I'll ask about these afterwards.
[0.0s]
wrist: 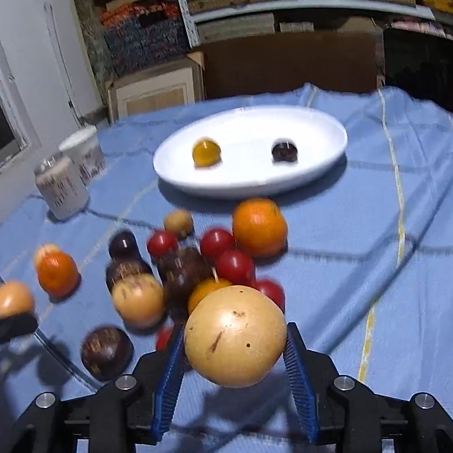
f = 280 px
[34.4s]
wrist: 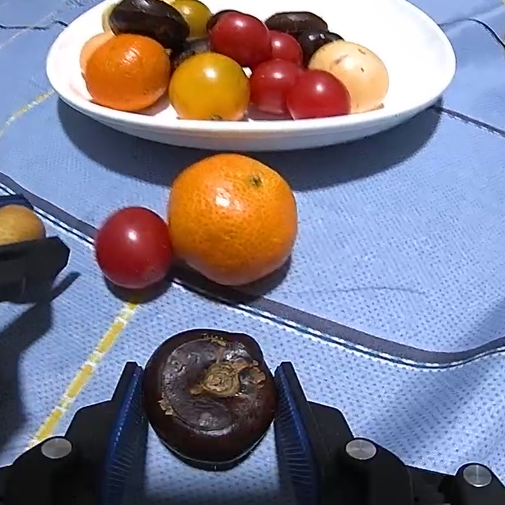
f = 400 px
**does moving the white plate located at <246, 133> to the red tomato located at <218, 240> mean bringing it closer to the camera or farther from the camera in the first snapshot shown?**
closer

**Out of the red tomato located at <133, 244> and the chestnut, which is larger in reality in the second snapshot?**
the chestnut

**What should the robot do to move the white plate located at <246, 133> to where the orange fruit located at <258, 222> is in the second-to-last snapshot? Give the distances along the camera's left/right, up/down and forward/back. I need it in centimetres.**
0.2 centimeters to the right, 17.2 centimeters down and 19.9 centimeters back

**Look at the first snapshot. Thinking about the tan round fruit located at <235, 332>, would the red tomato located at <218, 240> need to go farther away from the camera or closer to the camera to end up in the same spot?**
closer

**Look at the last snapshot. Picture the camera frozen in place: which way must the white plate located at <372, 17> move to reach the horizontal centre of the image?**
left

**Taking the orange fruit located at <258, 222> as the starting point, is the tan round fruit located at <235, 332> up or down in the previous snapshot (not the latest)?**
down

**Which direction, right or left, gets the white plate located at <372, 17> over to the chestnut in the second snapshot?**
left

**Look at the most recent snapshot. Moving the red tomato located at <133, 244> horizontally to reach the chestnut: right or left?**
right

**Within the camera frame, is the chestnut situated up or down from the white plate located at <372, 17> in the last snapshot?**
down

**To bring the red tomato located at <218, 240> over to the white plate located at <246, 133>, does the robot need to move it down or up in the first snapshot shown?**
up

